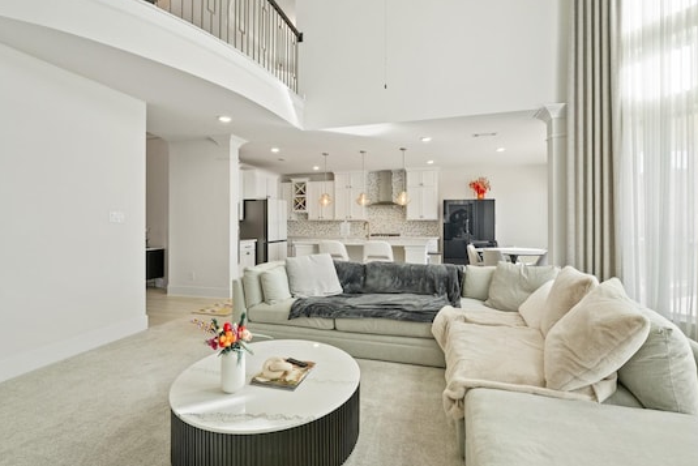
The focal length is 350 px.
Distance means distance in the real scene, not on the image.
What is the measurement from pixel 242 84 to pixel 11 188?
215 centimetres

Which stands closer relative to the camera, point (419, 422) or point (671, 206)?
point (419, 422)

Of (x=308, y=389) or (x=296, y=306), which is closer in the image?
(x=308, y=389)

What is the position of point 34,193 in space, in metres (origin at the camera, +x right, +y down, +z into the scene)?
(-2.66, -0.34, 2.92)

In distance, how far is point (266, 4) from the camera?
230 inches

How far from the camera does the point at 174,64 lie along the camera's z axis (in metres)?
2.96

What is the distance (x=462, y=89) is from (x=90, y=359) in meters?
4.83

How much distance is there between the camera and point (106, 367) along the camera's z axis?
2.94 meters

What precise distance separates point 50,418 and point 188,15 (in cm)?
637

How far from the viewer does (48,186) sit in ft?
9.92

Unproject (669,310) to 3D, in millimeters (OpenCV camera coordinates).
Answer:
(2906, 691, 3153)

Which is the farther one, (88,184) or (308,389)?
(88,184)

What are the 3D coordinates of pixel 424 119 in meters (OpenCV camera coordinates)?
(0.97, -1.46, 4.39)

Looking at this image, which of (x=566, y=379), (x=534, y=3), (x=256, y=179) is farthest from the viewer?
(x=256, y=179)

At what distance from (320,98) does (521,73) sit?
2.56 metres

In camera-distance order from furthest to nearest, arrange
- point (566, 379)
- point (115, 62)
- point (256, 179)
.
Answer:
point (256, 179) > point (115, 62) > point (566, 379)

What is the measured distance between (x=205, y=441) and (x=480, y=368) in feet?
4.45

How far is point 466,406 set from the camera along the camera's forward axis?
1.62 metres

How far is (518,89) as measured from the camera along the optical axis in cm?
405

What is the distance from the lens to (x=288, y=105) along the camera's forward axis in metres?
4.48

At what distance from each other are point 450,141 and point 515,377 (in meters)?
4.53

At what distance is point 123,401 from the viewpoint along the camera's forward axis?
236 centimetres

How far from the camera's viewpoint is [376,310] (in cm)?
308
